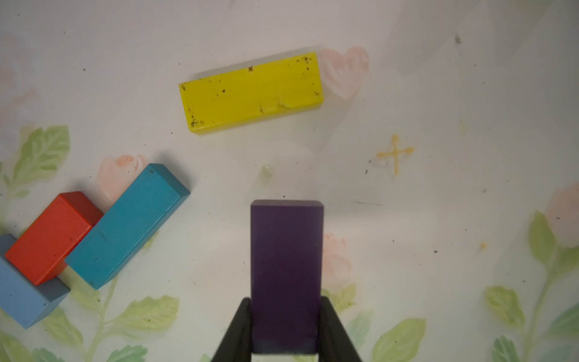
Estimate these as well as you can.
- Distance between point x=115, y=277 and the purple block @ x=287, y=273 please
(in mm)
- 156 millimeters.
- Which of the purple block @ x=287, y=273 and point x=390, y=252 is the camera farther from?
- Point x=390, y=252.
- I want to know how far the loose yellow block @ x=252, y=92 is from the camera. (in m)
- 0.128 meters.
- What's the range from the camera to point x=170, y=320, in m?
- 0.161 meters.
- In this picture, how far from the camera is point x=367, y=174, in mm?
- 148 millimeters.
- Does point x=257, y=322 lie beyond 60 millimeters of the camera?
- Yes.
